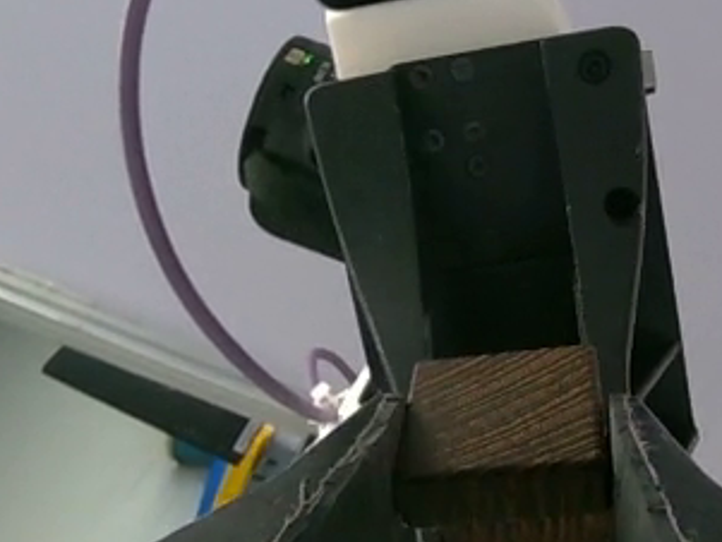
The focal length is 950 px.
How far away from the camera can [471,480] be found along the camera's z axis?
133 millimetres

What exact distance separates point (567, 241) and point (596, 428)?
96 millimetres

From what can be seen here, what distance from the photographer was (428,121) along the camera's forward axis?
0.23m

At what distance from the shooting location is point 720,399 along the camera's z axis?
0.77 metres

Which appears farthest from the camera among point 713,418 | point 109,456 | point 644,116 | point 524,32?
point 109,456

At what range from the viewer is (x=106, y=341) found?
929mm

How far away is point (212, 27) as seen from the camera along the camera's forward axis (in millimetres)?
730

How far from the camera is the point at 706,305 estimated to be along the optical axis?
728mm

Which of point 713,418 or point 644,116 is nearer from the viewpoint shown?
point 644,116

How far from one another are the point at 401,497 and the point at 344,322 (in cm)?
70.3

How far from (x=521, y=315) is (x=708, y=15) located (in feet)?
1.51

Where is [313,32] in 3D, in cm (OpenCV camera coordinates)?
(-3.2, -17.1, 69.9)

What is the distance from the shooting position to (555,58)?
208 mm

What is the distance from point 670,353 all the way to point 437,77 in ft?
0.28

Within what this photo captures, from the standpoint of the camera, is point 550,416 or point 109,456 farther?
point 109,456

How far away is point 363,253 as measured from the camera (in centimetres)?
20.8

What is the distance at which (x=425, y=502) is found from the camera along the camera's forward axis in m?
0.14

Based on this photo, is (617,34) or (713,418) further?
(713,418)

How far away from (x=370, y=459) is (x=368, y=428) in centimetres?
1.8

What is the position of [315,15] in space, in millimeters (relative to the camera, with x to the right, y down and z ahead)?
(-30, -181, 691)

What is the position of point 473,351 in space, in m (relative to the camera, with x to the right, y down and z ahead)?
(0.028, 0.020, 0.234)

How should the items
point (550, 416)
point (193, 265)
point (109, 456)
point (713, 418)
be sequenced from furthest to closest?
point (109, 456)
point (193, 265)
point (713, 418)
point (550, 416)

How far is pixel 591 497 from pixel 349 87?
11.9cm
